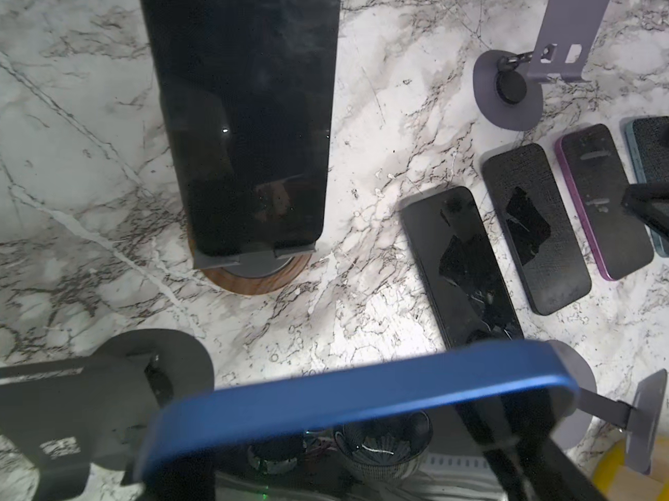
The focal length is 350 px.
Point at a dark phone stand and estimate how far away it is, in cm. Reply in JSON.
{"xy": [60, 408], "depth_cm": 12.7}
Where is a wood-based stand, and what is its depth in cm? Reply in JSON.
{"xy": [257, 279], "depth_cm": 25.0}
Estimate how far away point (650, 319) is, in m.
0.35
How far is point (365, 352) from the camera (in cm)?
27.0
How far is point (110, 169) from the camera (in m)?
0.24
